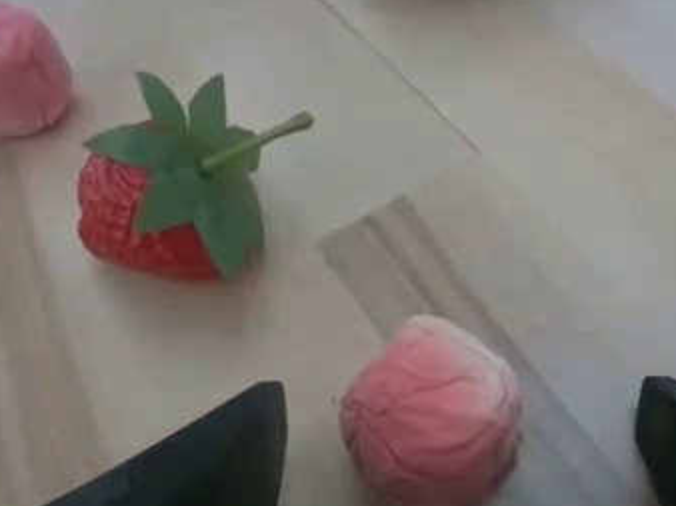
**Question:** If this photo were flipped top-to-bottom, would the pale red round toy be to the left or right of the strawberry @ [173, 211]?
**Answer:** Right.

**Question:** To guide a person at the camera from the strawberry @ [173, 211] to the pale red round toy, do I say go right or left?
**Answer:** Right.

**Question:** If each object's y is its pixel distance from the top edge of the image, which is farther from zero, the pale red round toy or the strawberry @ [173, 211]?
**Answer:** The pale red round toy.

